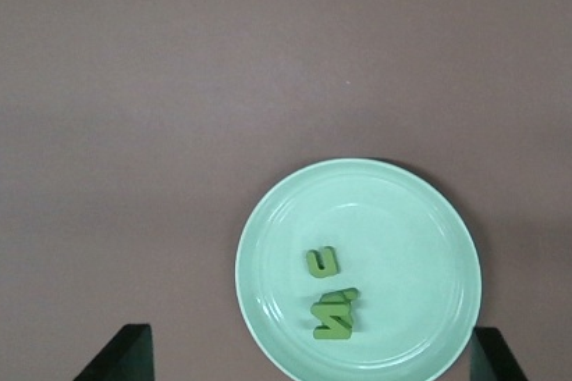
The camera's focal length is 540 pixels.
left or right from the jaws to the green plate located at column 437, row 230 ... Right.
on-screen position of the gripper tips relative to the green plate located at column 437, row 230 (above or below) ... Below.
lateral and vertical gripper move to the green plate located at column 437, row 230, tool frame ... Right by 84 mm, then down by 24 mm.
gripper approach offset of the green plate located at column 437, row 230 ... 271 mm.
